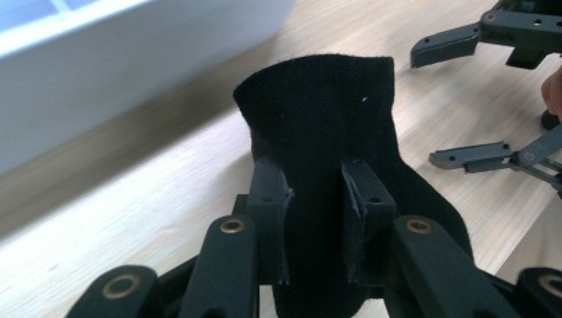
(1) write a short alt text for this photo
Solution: a gripper reaches over a piece of dark fabric on a light wooden table.
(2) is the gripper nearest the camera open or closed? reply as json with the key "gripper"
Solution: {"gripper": "open"}
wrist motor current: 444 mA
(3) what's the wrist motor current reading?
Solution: the wrist motor current is 444 mA.
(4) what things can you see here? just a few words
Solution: dark fabric item, gripper fingers, white bin, wooden table, part of a hand
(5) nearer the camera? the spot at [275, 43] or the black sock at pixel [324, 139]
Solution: black sock at pixel [324, 139]
